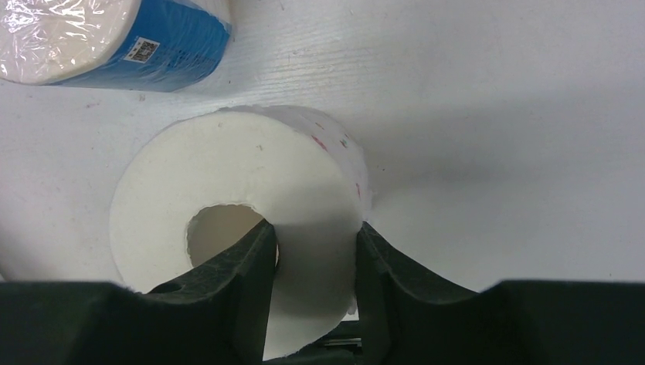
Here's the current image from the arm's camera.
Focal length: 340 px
Less than 91 millimeters between the lens and the surface at (541, 93)?
=> no
Which object lies further away from the lens, the surface at (34, 166) or the surface at (610, 137)? Tell me briefly.
=> The surface at (34, 166) is deeper.
Checking: how far is the surface at (394, 183) from my camera right now? Tell me briefly.
=> The surface at (394, 183) sits about 238 millimeters away.
What's the distance to the surface at (65, 267) from the camera position? Tell me briefly.
=> 285 millimeters, roughly.
How far are the surface at (610, 137) and the surface at (65, 267) from each other? Tell me briefly.
=> Around 428 millimeters, point to point.
Need depth of the surface at (561, 62) from the camera. Tell me briefly.
=> The surface at (561, 62) sits about 208 millimeters away.
Checking: how far is the surface at (212, 46) from my camera right now? Tell me briefly.
=> 206 millimeters from the camera.
